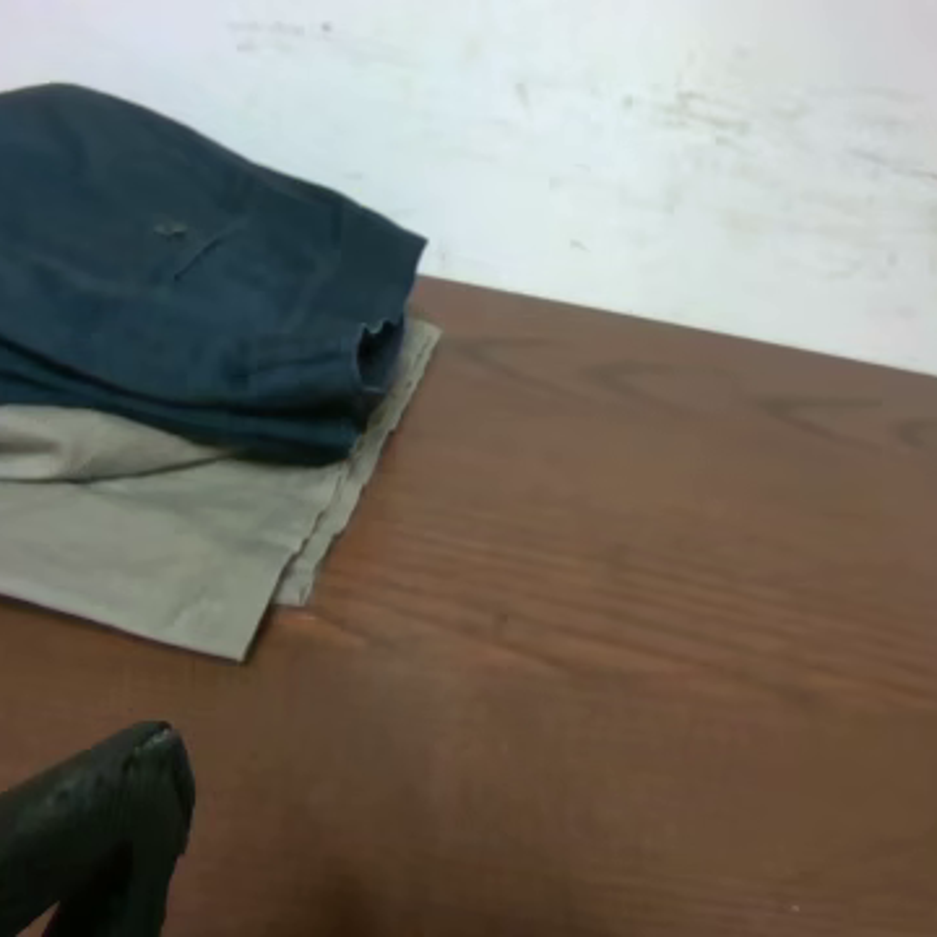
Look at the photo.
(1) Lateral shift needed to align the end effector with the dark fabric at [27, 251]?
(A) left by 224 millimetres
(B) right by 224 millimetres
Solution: (A) left by 224 millimetres
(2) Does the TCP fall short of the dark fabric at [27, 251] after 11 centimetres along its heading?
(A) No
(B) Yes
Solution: (B) Yes
